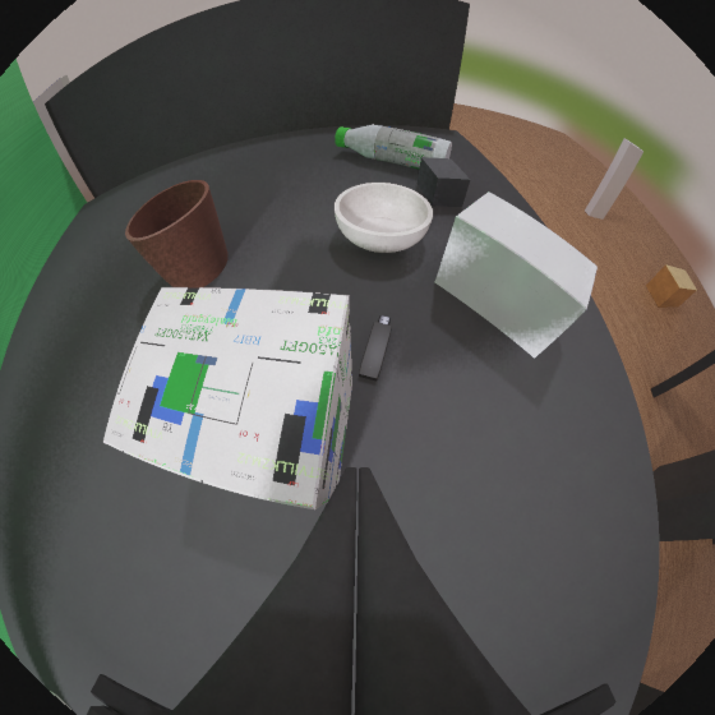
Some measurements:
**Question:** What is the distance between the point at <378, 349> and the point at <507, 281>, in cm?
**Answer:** 9.8

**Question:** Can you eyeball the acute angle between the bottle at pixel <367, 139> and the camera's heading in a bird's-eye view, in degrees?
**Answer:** 65

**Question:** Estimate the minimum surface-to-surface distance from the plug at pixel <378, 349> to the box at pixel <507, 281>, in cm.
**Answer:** 5.4

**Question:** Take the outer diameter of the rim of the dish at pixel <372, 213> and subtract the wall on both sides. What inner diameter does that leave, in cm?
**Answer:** 7.5

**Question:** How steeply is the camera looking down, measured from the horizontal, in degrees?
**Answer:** 64

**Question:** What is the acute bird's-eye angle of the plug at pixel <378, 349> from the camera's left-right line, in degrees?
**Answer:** 74

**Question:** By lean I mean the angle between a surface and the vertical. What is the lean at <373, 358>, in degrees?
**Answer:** 90

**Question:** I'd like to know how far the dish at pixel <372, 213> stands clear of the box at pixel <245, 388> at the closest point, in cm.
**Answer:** 10.5

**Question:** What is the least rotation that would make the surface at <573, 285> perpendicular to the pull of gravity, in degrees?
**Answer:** 0

